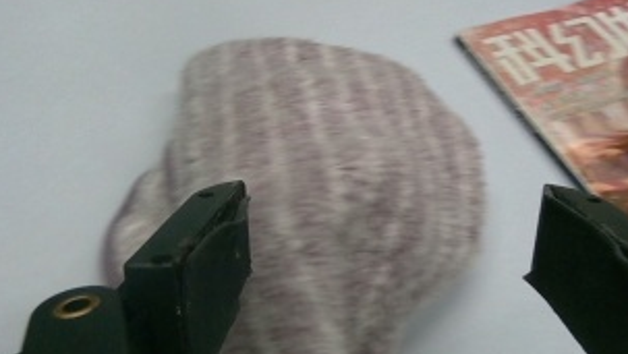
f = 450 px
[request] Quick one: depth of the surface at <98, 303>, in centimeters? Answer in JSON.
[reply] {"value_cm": 6.7}
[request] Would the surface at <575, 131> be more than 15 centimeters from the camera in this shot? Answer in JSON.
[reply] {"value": true}
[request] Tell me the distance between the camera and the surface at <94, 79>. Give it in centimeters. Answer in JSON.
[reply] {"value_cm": 24.2}
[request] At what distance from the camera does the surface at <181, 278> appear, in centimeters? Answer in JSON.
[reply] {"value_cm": 6.9}
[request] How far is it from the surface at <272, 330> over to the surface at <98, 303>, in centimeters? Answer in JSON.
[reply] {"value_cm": 7.4}
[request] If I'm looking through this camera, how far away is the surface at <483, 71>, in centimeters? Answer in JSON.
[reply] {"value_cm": 25.4}
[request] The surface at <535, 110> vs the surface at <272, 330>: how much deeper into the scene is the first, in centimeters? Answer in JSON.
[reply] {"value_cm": 9.5}
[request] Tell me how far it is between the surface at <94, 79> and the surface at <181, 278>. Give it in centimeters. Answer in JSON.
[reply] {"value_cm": 20.7}
